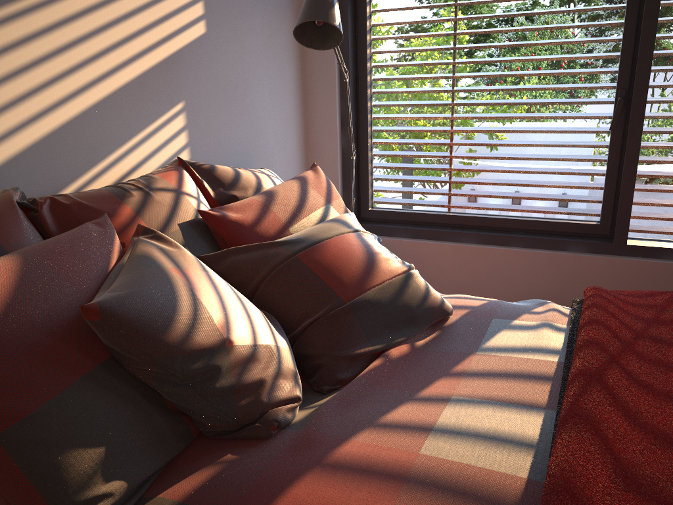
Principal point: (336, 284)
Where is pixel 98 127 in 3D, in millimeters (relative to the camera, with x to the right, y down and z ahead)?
(-814, -535, 1987)

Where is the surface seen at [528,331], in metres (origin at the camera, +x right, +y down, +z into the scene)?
(0.59, 0.15, 1.79)

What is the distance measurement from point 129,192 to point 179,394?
80 cm

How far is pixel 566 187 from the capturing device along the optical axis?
119 inches

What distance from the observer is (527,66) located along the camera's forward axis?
293cm

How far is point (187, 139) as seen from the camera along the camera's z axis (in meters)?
2.41

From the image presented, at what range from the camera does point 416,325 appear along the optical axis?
1.79 m

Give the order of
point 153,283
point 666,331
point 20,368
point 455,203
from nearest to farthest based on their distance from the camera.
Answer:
point 20,368 < point 153,283 < point 666,331 < point 455,203

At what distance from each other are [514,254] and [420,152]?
0.78 m

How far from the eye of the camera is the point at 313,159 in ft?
11.1

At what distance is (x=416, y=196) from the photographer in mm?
3387

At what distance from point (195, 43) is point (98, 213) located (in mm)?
1082

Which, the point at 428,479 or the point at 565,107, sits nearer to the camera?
the point at 428,479

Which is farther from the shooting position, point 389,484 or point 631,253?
point 631,253

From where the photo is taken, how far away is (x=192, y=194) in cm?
200

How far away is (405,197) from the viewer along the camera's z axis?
11.2 feet

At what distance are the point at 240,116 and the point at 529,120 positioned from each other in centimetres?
148

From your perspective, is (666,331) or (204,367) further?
(666,331)

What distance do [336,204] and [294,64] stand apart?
4.08 ft

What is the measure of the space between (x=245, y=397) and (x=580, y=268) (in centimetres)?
222

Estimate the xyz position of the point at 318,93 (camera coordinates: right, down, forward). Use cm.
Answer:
(-10, -107, 326)

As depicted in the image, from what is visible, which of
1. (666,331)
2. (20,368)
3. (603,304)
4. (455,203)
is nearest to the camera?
(20,368)

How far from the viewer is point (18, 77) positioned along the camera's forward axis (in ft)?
5.59
